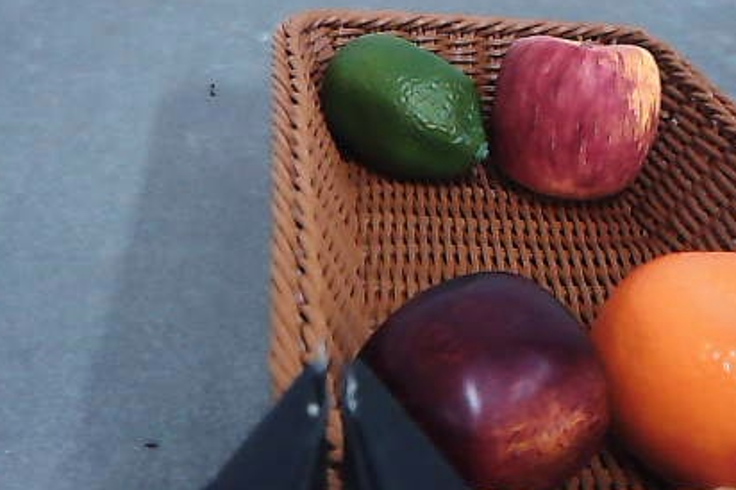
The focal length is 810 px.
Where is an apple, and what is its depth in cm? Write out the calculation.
Pixel: (576, 111)
Edges: (494, 110), (655, 127)
Size in the image = √((655 − 494)² + (127 − 110)²) = 162 px
Actual size ≈ 6.7 cm
Depth = focal length × actual size / size in the image = 810 × 6.7 / 162 = 33.5 cm
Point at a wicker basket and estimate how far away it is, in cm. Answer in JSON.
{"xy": [361, 238], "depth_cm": 33.4}
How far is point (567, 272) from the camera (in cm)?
32.9
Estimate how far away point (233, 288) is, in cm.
32.2
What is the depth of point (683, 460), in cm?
21.6
